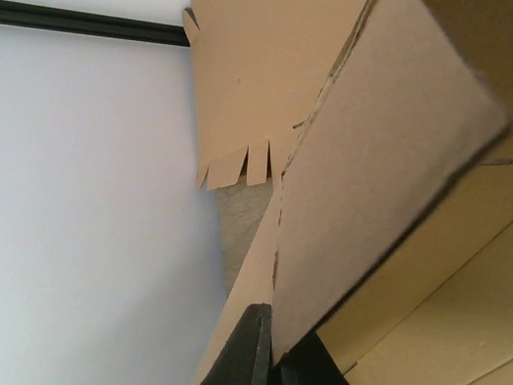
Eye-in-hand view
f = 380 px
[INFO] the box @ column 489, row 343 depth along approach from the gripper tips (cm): 11
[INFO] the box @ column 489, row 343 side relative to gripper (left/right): right
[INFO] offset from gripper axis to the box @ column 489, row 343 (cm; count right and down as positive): [14, 12]
